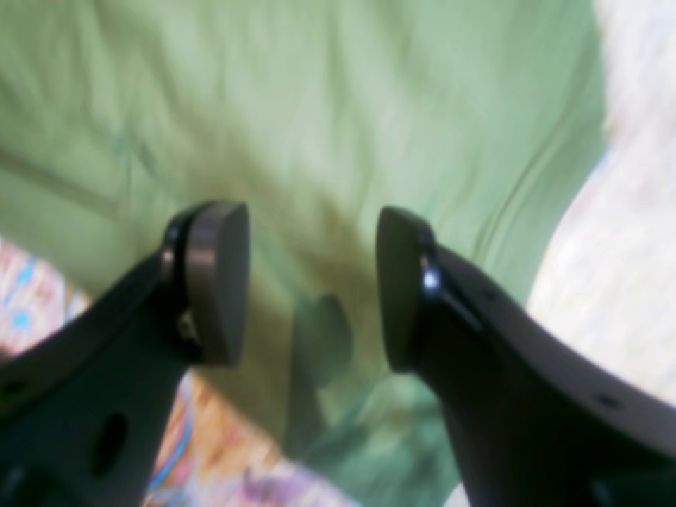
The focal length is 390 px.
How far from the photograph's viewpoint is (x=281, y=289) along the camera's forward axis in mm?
218

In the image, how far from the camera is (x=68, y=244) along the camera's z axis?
0.236 meters

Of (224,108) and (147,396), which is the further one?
(224,108)

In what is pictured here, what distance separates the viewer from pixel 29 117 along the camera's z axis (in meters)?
0.254

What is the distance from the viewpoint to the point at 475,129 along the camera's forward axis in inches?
8.38

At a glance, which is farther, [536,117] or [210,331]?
[536,117]

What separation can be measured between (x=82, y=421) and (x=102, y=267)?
20.6 cm

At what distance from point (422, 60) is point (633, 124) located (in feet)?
0.363

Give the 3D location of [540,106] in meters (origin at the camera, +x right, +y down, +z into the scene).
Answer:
(0.105, -0.076, 0.210)

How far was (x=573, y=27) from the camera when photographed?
211 millimetres

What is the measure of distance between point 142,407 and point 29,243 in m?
0.241

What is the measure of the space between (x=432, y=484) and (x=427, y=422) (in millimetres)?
30

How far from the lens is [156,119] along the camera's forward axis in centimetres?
23.8

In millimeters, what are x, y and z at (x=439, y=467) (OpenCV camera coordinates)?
(50, 108, 199)

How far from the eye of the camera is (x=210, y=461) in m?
0.213

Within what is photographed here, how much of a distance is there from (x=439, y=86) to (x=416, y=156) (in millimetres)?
41

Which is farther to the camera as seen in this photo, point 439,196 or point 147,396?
point 439,196

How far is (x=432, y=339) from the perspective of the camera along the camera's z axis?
0.090 meters

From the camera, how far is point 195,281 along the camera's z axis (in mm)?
83

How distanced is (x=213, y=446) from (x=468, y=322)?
0.193 m

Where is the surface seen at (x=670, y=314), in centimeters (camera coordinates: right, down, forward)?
(15.6, 2.9, 19.4)
